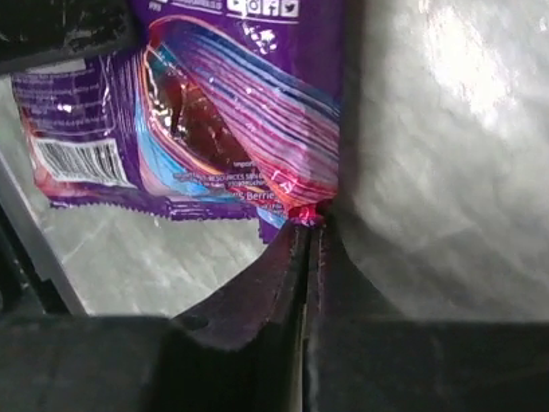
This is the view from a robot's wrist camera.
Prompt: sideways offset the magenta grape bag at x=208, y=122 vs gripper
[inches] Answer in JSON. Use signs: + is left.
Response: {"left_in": 1.0}

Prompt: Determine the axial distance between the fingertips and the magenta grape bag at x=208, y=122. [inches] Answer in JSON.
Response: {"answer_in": 0.4}

